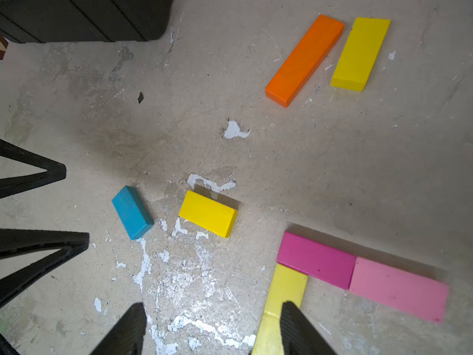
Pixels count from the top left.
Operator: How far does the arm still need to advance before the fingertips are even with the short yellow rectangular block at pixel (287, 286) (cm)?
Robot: Roughly 7.9 cm ahead of the tips.
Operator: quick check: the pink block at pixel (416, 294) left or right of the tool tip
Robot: Hmm, right.
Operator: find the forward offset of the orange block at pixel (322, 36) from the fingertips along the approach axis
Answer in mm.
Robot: About 204 mm along the axis.
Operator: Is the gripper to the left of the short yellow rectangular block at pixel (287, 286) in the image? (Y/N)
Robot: Y
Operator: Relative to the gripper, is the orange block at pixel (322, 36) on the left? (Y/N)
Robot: N
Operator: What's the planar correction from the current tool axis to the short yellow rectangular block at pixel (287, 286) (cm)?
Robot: Move 7.0 cm right and 7.3 cm down.
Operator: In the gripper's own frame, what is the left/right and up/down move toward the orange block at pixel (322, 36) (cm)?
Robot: Go 11.3 cm right and 12.1 cm up.
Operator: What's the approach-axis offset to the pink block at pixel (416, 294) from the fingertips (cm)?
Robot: About 5.4 cm along the axis.
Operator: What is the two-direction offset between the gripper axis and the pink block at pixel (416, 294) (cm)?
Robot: You'd move 15.7 cm right and 5.2 cm down.
